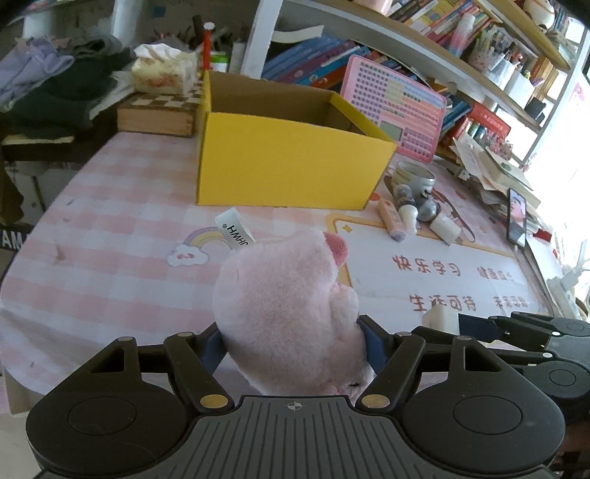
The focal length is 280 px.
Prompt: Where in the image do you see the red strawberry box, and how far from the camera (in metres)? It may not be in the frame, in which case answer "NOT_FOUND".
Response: NOT_FOUND

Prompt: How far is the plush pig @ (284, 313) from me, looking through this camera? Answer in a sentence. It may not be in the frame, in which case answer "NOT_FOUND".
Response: From the viewpoint of this photo, the plush pig @ (284, 313) is 0.111 m away.

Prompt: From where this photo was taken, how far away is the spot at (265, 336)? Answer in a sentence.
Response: The spot at (265, 336) appears at a camera distance of 0.110 m.

